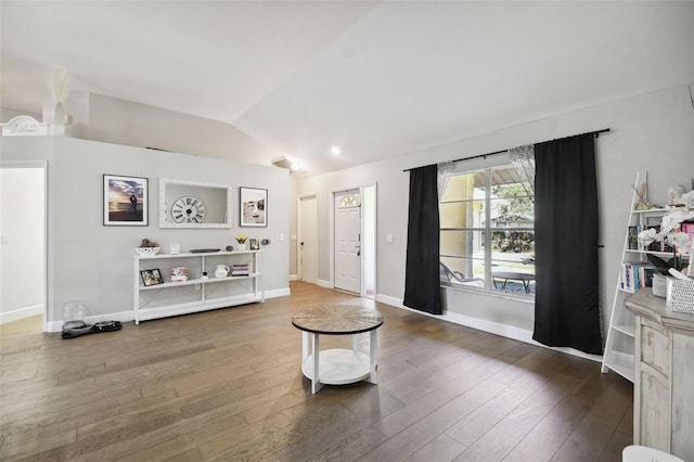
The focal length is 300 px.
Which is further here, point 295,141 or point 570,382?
point 295,141

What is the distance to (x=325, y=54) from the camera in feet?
11.2

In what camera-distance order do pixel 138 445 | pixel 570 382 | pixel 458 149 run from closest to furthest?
pixel 138 445
pixel 570 382
pixel 458 149

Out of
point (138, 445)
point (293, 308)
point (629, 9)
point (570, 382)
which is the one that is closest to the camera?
point (138, 445)

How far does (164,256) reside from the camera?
4258 mm

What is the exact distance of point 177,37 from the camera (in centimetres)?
313

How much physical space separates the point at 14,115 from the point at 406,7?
6.10m

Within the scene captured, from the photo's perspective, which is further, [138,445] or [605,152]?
[605,152]

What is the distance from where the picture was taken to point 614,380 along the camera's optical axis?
8.61ft

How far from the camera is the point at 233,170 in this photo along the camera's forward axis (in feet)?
17.3

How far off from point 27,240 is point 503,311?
22.6 ft

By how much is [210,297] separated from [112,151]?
259cm

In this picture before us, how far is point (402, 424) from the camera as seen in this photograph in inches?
79.0

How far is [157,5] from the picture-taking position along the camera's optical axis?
271 centimetres

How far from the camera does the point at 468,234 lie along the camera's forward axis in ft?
13.7

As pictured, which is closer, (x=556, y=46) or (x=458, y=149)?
(x=556, y=46)

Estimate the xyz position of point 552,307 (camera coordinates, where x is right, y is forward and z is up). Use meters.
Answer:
(2.20, 3.20, -0.82)

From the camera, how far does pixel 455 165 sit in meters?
4.24

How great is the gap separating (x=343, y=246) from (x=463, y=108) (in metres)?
3.55

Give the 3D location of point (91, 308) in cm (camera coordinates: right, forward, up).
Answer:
(-344, 404, -104)

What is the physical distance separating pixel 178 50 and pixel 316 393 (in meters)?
3.82

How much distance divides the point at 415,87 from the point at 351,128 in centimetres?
141

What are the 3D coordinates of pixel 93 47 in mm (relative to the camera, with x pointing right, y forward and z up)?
(-2812, 3326, 2042)
